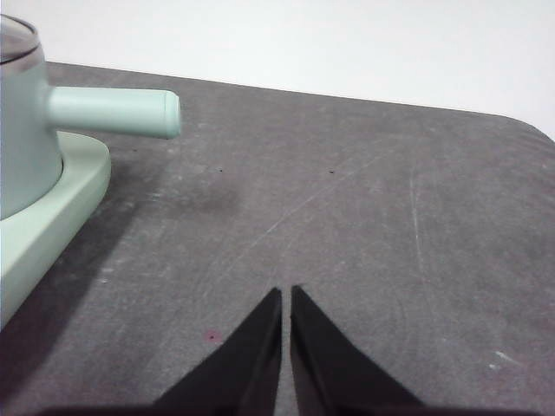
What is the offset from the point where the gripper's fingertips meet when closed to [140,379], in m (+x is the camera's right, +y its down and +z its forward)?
(-0.082, 0.068, 0.098)

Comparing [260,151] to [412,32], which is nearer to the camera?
[260,151]

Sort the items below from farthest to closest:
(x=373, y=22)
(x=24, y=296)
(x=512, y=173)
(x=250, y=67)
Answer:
1. (x=250, y=67)
2. (x=373, y=22)
3. (x=512, y=173)
4. (x=24, y=296)

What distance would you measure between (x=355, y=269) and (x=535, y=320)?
0.138 meters

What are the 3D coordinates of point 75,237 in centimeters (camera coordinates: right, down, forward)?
(-16.6, 2.5, 31.2)

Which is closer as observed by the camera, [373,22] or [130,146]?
[130,146]

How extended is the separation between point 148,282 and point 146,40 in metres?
0.534

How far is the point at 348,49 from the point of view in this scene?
26.31 inches

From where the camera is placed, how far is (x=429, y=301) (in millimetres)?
300

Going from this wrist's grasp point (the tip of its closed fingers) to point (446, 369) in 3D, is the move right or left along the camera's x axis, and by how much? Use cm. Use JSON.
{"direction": "right", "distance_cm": 10.2}

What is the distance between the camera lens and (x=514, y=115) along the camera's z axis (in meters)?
0.716

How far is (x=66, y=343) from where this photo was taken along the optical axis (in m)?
0.233

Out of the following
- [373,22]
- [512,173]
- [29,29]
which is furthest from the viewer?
[373,22]

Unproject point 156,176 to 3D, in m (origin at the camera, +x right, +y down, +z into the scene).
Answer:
(-0.132, -0.031, 0.404)

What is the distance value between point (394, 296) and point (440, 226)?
12.6 centimetres

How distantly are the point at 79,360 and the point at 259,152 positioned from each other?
1.030 ft

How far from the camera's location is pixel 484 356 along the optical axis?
263 millimetres

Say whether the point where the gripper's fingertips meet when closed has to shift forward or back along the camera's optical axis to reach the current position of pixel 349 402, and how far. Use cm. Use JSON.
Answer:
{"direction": "back", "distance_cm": 5.7}

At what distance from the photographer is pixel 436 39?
0.654 m

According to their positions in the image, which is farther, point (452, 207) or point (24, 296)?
point (452, 207)

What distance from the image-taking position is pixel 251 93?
669 millimetres

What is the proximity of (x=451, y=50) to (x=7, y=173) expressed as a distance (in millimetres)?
666

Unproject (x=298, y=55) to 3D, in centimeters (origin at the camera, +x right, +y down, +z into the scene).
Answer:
(2.5, -26.2, 67.6)

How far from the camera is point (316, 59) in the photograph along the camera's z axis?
678mm

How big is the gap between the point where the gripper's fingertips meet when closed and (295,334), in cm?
1.9

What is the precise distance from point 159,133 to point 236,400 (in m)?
0.218

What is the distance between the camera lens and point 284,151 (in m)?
0.492
